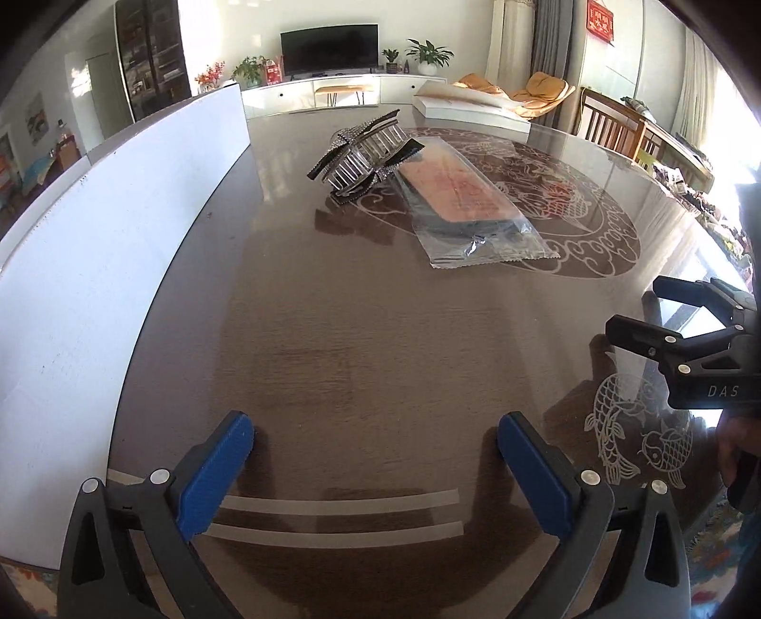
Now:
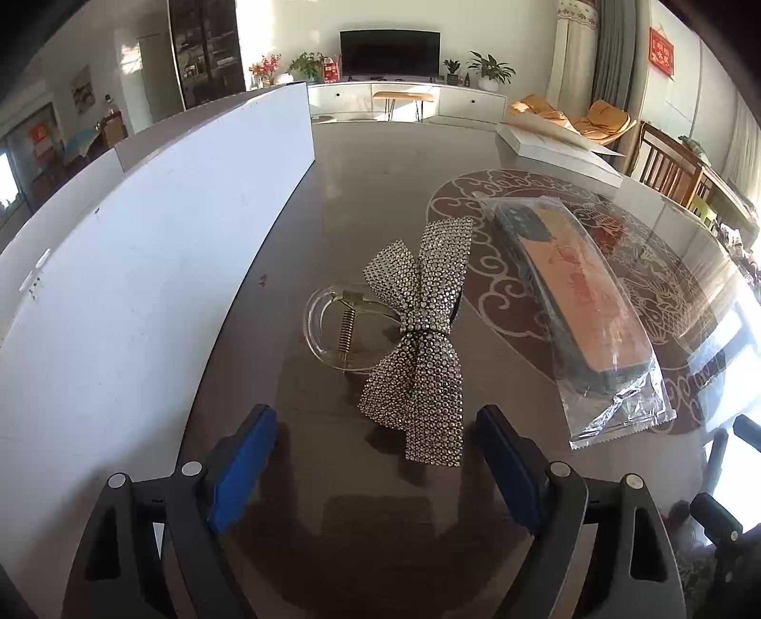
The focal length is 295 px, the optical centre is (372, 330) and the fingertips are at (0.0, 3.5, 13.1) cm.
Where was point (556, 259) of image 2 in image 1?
[423, 169]
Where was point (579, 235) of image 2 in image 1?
[453, 156]
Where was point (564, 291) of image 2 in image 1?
[425, 184]
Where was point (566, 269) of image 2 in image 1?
[432, 173]
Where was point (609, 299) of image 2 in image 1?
[473, 186]
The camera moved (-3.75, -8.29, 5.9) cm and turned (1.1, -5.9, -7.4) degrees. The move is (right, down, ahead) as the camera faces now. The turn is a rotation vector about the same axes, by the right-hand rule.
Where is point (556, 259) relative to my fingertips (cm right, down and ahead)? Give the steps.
In image 1: (423, 169)
Lens distortion: too large to triangulate
Depth ≈ 17.0 cm
Right of the camera ≈ 12.7 cm
Down from the camera ≈ -4.9 cm
Offset = (right, down, depth) - fingertips = (12.7, -4.9, 17.0) - (0.0, 3.5, 13.1) = (12.7, -8.4, 3.9) cm
Between the fingers? no
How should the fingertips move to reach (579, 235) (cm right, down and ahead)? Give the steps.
In image 1: (453, 156)
Lens distortion: too large to triangulate
Depth ≈ 19.0 cm
Right of the camera ≈ 17.1 cm
Down from the camera ≈ -7.9 cm
Offset = (right, down, depth) - fingertips = (17.1, -7.9, 19.0) - (0.0, 3.5, 13.1) = (17.1, -11.4, 5.9) cm
Between the fingers? no
